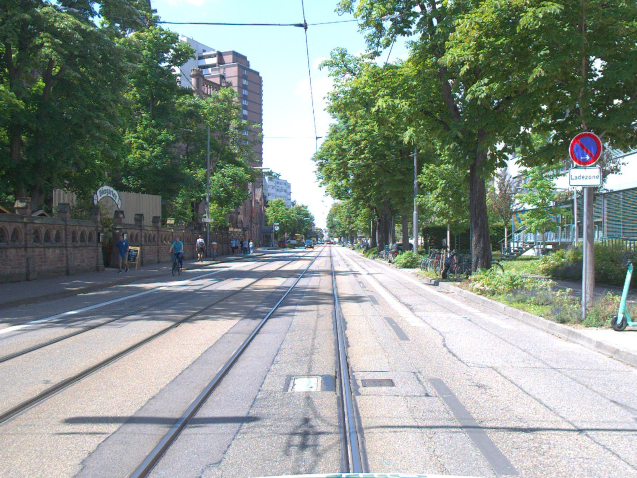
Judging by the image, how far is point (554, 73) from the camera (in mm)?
11637

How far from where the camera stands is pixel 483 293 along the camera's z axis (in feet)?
60.0

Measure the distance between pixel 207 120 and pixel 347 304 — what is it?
171 feet

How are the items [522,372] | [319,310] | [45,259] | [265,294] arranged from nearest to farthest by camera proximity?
[522,372]
[319,310]
[265,294]
[45,259]

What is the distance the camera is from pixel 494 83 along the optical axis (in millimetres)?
15759

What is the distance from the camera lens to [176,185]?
5113 cm

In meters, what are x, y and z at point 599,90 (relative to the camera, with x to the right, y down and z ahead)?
(5.19, -2.61, 11.68)

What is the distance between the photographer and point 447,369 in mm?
7916

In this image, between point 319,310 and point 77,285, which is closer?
point 319,310

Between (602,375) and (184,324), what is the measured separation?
758 centimetres

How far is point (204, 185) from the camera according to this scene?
64055 millimetres

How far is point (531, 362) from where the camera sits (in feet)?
27.8

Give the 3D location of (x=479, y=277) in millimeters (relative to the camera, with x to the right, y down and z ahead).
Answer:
(4666, 1064, 18497)

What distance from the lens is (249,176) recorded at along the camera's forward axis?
202ft

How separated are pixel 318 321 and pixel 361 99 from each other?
14.2 m

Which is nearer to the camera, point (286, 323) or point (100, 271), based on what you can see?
point (286, 323)

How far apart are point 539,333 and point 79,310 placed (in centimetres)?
1031

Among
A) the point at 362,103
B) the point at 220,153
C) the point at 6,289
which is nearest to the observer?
the point at 6,289

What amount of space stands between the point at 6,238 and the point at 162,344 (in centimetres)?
1512

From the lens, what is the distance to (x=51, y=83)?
29.9 metres

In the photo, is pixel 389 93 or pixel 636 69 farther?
pixel 389 93

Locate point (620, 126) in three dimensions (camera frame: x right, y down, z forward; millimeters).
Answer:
(6176, -2192, 12902)

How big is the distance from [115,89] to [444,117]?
17949mm
